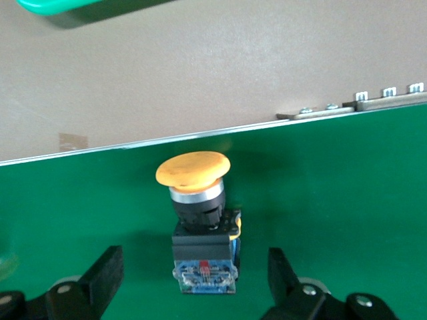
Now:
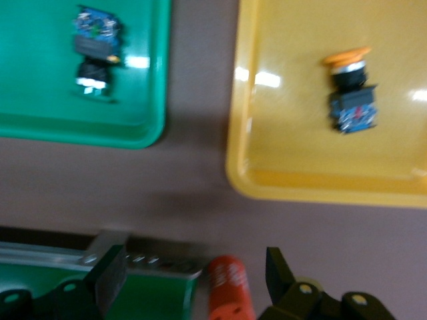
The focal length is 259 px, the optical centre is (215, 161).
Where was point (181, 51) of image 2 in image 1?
out of view
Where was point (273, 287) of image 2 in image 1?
on the gripper
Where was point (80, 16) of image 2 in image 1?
out of view
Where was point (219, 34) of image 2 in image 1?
out of view
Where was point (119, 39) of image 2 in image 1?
out of view
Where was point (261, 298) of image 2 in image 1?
out of view
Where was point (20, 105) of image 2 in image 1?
out of view
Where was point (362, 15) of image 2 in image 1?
out of view
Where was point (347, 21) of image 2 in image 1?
out of view
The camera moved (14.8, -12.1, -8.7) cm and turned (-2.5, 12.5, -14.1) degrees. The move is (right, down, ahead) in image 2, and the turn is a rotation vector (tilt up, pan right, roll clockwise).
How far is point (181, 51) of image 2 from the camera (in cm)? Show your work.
In image 1: out of view, so can't triangulate
Estimated depth ~ 26.0 cm
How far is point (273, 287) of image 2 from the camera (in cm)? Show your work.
In image 1: it moves with the camera, so can't triangulate
Estimated depth ~ 12.9 cm
